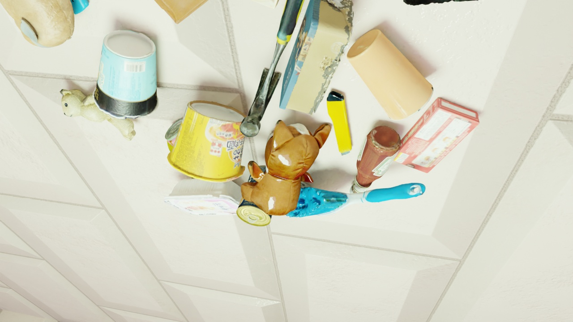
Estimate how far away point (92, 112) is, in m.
0.787
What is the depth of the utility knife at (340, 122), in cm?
74.3
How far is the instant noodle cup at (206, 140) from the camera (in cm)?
74.1
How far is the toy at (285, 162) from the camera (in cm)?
78.0
